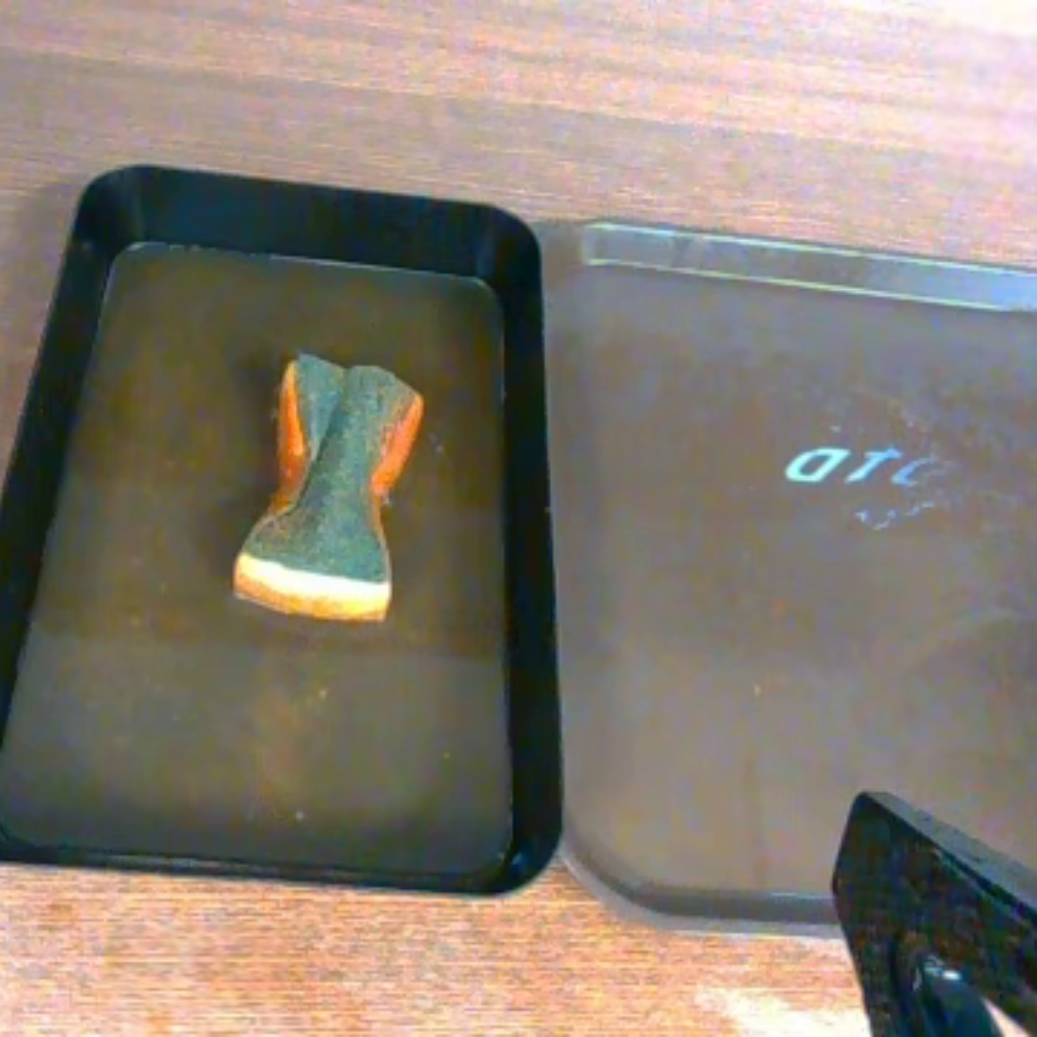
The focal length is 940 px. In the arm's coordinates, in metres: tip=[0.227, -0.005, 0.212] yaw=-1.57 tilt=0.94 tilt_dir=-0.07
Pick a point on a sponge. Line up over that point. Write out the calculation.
Sponge: at (312, 566)
Where the gripper would land: (302, 954)
Error right in the picture ~ -0.003 m
Error up in the picture ~ 0.119 m
Picture right, in the arm's axes = (cos(yaw), sin(yaw)) = (cos(-1.57), sin(-1.57)) = (0.001, -1.000)
Picture up, in the arm's axes = (-sin(yaw), cos(yaw)) = (1.000, 0.001)
Move = error right * picture right + error up * picture up = -0.003 * (0.001, -1.000) + 0.119 * (1.000, 0.001) = (0.119, 0.003) m
Target = tip + move = (0.227, -0.005) + (0.119, 0.003) = (0.346, -0.002) m
Distance to move = sqrt(0.119**2 + 0.003**2) = 0.119 m
Lined up already (within 0.02 m)? 0.119 >= 0.02, so no
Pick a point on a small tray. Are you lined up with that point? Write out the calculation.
Small tray: at (191, 733)
Where the gripper would land: (302, 954)
Error right in the picture ~ -0.041 m
Error up in the picture ~ 0.068 m
Picture right, in the arm's axes = (cos(yaw), sin(yaw)) = (cos(-1.57), sin(-1.57)) = (0.001, -1.000)
Picture up, in the arm's axes = (-sin(yaw), cos(yaw)) = (1.000, 0.001)
Move = error right * picture right + error up * picture up = -0.041 * (0.001, -1.000) + 0.068 * (1.000, 0.001) = (0.068, 0.041) m
Target = tip + move = (0.227, -0.005) + (0.068, 0.041) = (0.295, 0.036) m
Distance to move = sqrt(0.068**2 + 0.041**2) = 0.079 m
Lined up (within 0.02 m)? 0.079 >= 0.02, so no
